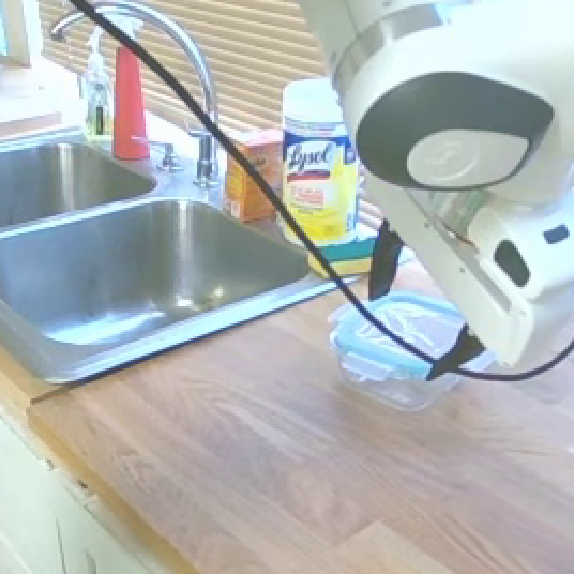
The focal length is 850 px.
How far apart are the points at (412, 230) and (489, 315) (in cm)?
9.4
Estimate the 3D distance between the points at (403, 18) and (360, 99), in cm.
4.8
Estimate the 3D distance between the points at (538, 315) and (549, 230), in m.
0.056
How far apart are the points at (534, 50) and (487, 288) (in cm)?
19.4
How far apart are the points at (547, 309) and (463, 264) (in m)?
0.077
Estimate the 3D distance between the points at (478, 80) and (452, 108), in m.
0.020
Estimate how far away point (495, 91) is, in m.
0.446
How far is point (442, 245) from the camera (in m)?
0.629
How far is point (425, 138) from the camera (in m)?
0.452
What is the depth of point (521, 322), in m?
0.578
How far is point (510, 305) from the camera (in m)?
0.591
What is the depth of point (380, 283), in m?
0.728
